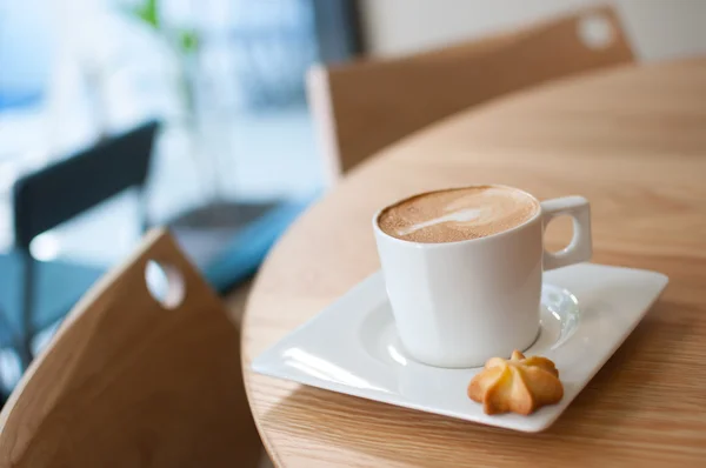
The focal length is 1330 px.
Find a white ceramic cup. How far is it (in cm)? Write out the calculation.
Location: (477, 287)
Opposite edges: (397, 325), (590, 233)
Size in pixels = sqrt((590 - 397)**2 + (325 - 233)**2) = 214 px
Actual size ~ 11.2 cm
Distance from the camera = focal length * actual size / size in pixels = 1330 * 11.2 / 214 = 69.6 cm
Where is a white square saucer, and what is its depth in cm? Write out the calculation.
Location: (411, 383)
Opposite edges: (255, 369), (658, 295)
Size in pixels = sqrt((658 - 255)**2 + (369 - 295)**2) = 410 px
Actual size ~ 22.2 cm
Distance from the camera = focal length * actual size / size in pixels = 1330 * 22.2 / 410 = 72.0 cm
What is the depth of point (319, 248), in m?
0.88
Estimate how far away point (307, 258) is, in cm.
86.9
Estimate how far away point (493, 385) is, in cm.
66.5
